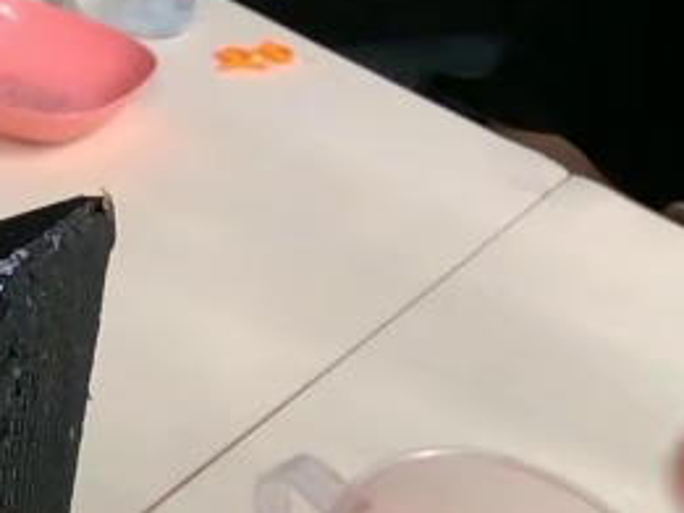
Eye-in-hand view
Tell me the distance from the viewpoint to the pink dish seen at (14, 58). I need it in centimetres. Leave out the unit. 60.7
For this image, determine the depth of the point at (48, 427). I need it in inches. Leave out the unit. 3.3
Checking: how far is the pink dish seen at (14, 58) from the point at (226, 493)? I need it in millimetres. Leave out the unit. 338
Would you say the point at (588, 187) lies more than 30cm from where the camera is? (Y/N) Y
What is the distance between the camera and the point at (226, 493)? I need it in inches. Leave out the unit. 15.3
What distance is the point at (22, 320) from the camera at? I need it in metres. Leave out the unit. 0.077
